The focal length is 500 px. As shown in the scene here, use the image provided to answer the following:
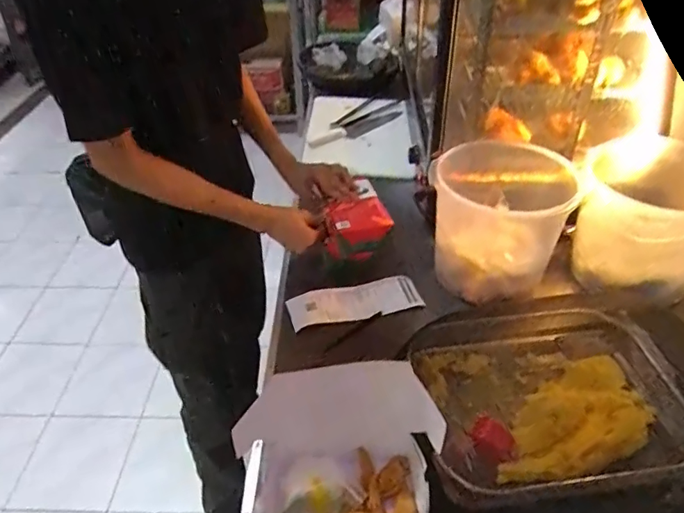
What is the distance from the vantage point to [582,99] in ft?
2.921

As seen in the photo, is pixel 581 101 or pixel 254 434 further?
pixel 581 101

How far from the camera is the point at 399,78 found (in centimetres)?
144.7

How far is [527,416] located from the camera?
693 millimetres

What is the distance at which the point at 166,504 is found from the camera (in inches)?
57.59

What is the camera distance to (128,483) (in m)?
1.518

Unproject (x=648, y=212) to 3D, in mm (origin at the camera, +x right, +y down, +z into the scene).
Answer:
(484, -70, 791)

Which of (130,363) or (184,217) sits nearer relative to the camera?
(184,217)

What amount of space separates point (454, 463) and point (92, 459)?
1.361 m

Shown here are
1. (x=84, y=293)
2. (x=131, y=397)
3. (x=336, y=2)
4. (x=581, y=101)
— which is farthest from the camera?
(x=336, y=2)

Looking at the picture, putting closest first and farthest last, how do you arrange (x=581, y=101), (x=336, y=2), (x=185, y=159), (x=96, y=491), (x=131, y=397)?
(x=581, y=101) → (x=185, y=159) → (x=96, y=491) → (x=131, y=397) → (x=336, y=2)

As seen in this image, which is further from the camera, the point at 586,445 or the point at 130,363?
the point at 130,363

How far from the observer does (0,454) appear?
5.289 feet

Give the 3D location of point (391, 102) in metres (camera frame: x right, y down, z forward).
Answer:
(0.142, -0.447, 1.452)

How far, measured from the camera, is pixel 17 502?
146.5cm

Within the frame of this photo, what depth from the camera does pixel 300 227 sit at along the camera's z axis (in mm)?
938

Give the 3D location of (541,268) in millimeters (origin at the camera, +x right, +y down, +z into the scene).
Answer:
(350, 21, 879)

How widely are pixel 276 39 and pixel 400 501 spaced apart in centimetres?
248.0

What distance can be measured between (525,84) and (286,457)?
2.427 ft

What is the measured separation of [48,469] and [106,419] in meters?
0.213

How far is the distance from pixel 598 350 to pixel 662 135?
0.503 metres

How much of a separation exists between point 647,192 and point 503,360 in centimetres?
47.5

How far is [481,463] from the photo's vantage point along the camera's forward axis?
2.256ft
